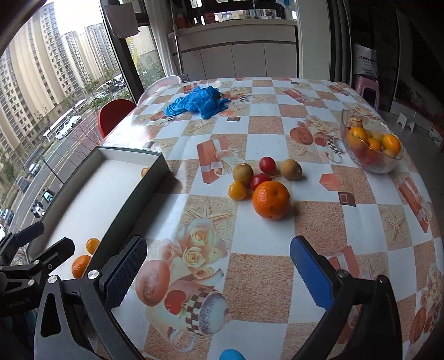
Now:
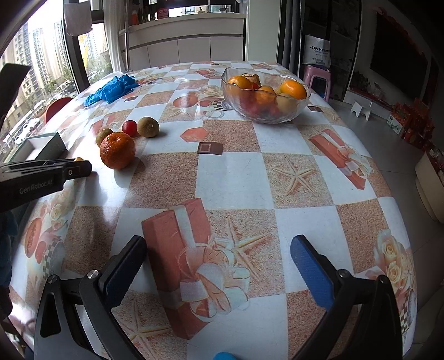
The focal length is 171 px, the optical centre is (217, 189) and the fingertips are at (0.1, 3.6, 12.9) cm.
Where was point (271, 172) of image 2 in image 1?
[384, 222]
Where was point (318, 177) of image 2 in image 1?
[406, 225]
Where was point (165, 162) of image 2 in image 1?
[319, 212]
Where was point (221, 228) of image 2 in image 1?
[364, 267]
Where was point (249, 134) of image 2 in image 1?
[366, 184]
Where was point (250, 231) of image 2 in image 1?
[377, 268]
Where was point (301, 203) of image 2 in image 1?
[398, 245]
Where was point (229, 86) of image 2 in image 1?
[351, 137]
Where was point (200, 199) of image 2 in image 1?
[351, 247]
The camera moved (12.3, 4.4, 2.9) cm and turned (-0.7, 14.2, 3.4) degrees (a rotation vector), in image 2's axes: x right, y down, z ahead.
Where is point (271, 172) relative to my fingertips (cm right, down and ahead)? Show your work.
Same point in image 1: (384, 222)
Lens distortion: too large to triangulate
Depth by eye: about 15.3 cm
Right of the camera: about 5.0 cm
Down from the camera: about -1.6 cm
Offset = (right, down, depth) - fingertips = (5.0, -1.6, 15.3) - (0.1, 3.6, 12.9) = (4.9, -5.2, 2.4) cm
Between the fingers? no
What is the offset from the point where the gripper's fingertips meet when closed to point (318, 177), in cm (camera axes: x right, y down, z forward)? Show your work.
Same point in image 1: (406, 225)
Lens distortion: too large to triangulate
Depth by eye: about 14.8 cm
Right of the camera: about 10.0 cm
Down from the camera: about -1.1 cm
Offset = (right, down, depth) - fingertips = (10.0, -1.1, 14.8) - (0.1, 3.6, 12.9) = (9.9, -4.7, 1.9) cm
Between the fingers? no
